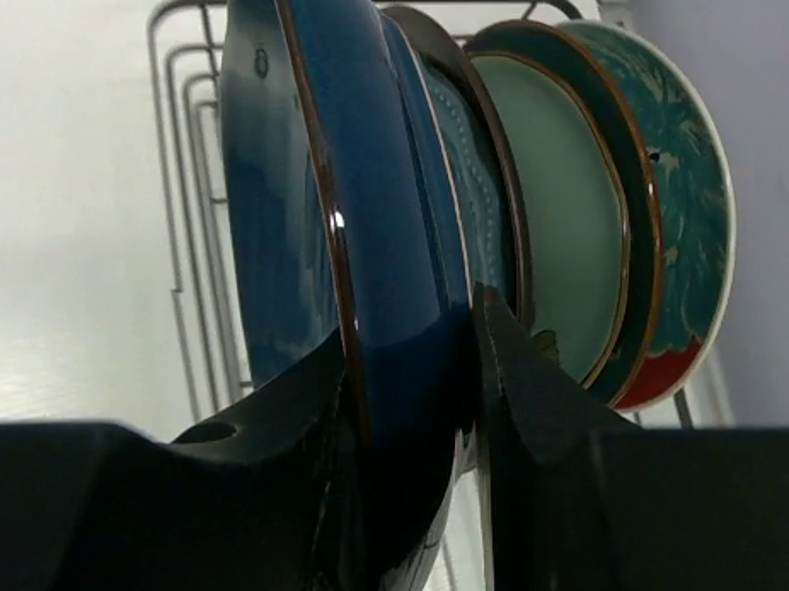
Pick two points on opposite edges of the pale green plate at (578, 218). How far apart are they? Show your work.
Physical size ≈ 14.1 cm
Edge pixels: (534, 64), (601, 367)
Size in the image = √((601 − 534)² + (367 − 64)²) = 310 px
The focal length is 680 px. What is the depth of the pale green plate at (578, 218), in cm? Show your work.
Depth = focal length × physical size ÷ size in the image = 680 × 14.1 ÷ 310 = 30.9 cm
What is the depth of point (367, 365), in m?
0.096
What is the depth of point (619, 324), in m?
0.293
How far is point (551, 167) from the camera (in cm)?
28.2
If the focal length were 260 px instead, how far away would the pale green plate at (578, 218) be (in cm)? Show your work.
Depth = focal length × physical size ÷ size in the image = 260 × 14.1 ÷ 310 = 11.8 cm
